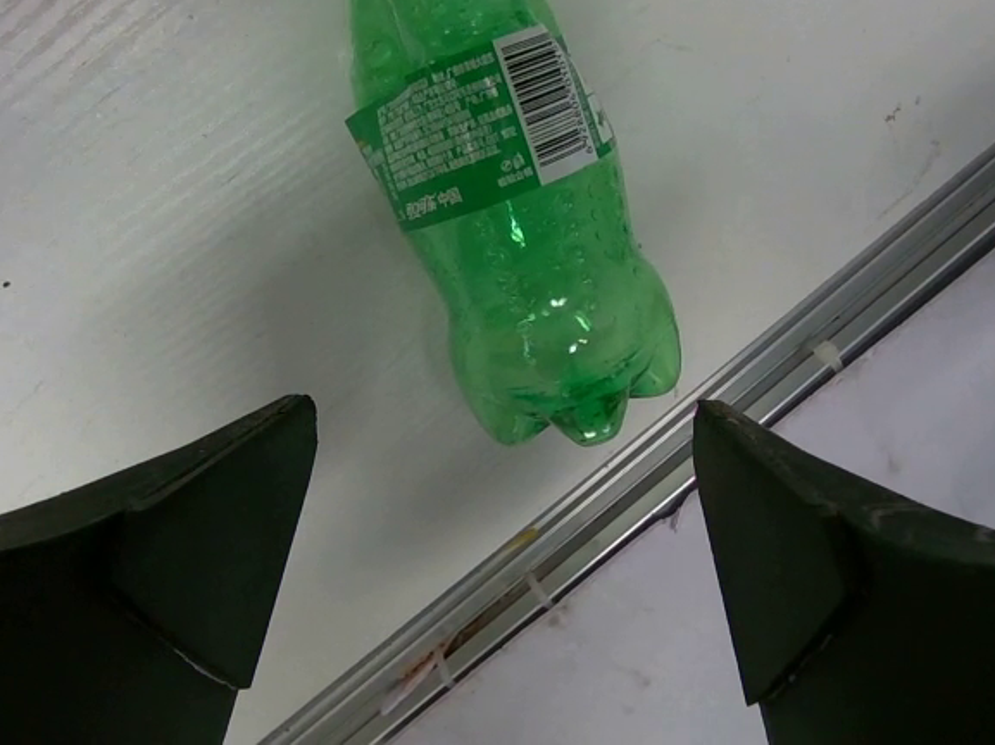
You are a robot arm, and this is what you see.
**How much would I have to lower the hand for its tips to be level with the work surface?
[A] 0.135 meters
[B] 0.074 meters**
[B]

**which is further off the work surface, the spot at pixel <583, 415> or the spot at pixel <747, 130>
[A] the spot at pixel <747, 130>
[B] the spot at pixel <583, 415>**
[B]

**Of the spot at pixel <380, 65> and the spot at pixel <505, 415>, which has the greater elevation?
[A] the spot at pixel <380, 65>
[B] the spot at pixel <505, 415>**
[B]

